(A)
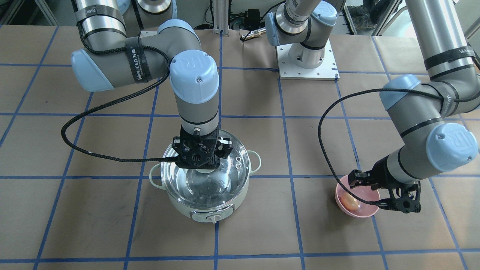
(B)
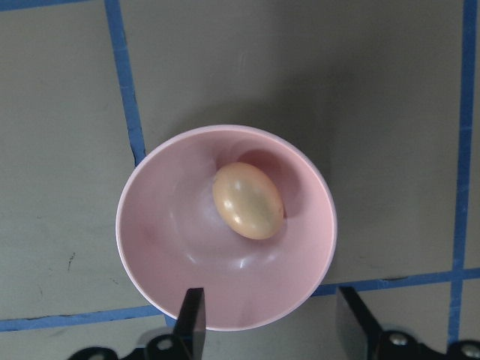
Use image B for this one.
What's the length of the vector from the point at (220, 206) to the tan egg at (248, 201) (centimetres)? 2.1
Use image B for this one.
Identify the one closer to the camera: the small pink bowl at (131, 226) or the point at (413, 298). small pink bowl at (131, 226)
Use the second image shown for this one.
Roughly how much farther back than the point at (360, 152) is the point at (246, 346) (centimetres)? 4.1
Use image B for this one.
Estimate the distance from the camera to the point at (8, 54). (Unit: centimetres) 23.6
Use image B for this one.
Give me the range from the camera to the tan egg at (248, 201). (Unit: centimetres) 22.8
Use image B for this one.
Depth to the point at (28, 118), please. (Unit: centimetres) 24.7
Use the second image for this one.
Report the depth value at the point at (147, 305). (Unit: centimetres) 28.8
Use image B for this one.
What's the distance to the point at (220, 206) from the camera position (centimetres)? 23.5
